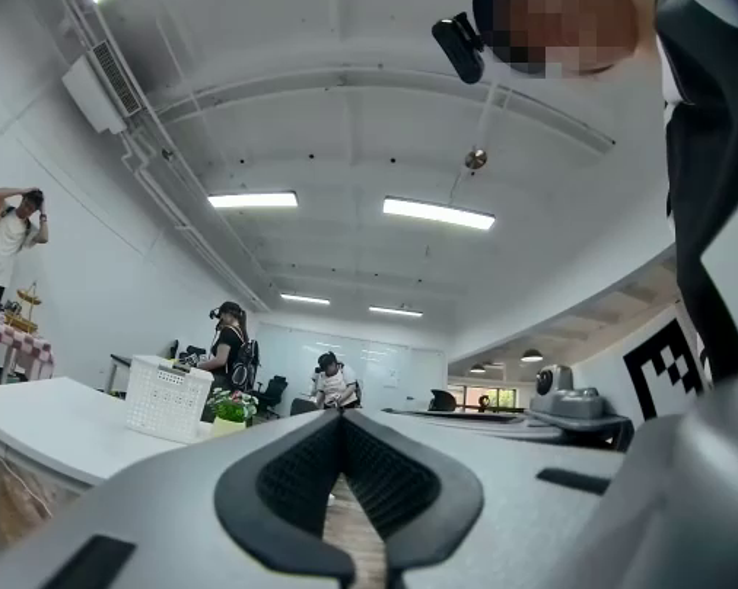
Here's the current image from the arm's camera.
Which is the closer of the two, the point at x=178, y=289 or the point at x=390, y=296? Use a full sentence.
Between the point at x=178, y=289 and the point at x=390, y=296, the one that comes first in depth is the point at x=178, y=289.
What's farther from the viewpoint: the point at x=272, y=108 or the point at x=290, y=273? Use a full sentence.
Of the point at x=272, y=108 and the point at x=290, y=273, the one farther from the camera is the point at x=290, y=273.
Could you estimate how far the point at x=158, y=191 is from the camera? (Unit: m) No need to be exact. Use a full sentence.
From the lens, the point at x=158, y=191 is about 2.0 m away.
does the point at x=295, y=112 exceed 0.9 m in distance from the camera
yes
